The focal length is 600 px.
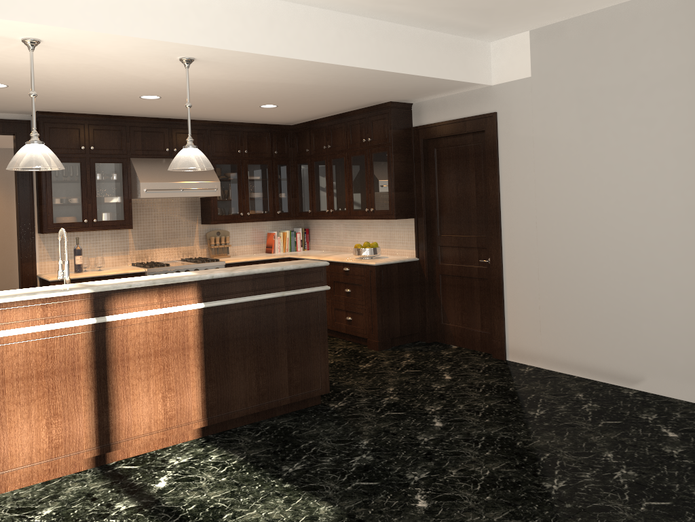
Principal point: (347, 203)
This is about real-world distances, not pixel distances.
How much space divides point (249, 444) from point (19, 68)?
3096 mm

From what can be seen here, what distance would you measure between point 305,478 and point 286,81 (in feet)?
10.3

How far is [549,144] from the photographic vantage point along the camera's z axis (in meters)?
5.20

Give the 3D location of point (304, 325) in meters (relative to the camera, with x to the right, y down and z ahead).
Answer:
(-0.32, 0.90, 4.45)

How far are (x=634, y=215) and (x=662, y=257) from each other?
0.37 meters

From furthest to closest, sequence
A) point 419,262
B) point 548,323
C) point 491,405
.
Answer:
1. point 419,262
2. point 548,323
3. point 491,405

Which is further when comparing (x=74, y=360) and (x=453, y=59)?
(x=453, y=59)

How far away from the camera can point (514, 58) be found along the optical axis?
5.46 meters

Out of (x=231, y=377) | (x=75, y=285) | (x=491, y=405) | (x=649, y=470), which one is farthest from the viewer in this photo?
(x=491, y=405)

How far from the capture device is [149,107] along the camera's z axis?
20.1 ft

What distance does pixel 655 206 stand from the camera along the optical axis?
449 cm

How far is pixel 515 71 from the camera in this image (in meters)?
5.45

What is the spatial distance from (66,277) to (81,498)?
134 centimetres

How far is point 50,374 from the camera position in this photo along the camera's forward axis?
11.2 feet

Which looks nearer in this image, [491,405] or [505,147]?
[491,405]

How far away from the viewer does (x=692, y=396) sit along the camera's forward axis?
14.2 feet

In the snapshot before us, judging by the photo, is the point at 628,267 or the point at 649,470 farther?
the point at 628,267

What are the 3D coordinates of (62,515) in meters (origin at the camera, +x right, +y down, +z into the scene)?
(-1.45, 1.58, 3.05)

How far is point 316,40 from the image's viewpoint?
14.7ft

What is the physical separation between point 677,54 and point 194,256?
5.54m

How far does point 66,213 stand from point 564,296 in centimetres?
498

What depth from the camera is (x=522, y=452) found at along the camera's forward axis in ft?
11.8

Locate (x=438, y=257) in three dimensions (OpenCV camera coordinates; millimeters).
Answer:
(976, 573, 6409)
